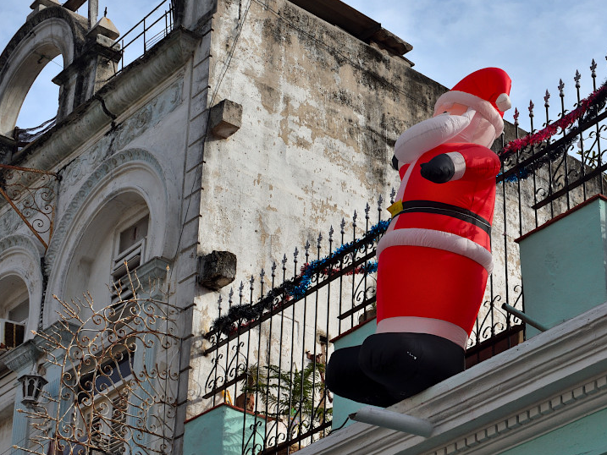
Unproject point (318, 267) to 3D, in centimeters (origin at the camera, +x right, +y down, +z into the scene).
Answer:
(11, 30, 1012)

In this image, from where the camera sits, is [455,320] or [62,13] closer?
[455,320]

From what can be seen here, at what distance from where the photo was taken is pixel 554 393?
7.24 meters

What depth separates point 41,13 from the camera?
627 inches

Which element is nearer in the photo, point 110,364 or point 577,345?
point 577,345

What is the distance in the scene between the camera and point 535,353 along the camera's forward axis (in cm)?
722

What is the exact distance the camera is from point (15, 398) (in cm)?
1311

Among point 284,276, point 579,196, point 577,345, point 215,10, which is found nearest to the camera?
point 577,345

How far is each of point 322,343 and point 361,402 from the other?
3.01 m

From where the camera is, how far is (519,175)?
8628 millimetres

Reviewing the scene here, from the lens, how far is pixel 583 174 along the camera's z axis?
8.09 meters

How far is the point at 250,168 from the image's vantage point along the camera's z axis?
39.9ft

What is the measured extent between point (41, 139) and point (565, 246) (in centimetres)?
778

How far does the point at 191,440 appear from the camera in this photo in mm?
10113

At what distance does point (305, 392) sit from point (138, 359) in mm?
1711

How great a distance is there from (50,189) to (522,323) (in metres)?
7.11

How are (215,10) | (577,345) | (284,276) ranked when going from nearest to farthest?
1. (577,345)
2. (284,276)
3. (215,10)

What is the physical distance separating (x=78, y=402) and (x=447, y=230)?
5318 millimetres

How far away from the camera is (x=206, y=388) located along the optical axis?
35.3 ft

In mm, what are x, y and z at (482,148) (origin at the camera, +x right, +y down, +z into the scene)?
(1087, -479, 8283)

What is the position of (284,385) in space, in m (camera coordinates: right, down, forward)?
(-0.15, 1.24, 10.67)

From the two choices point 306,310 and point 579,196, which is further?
point 579,196

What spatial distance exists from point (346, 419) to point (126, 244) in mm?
4900
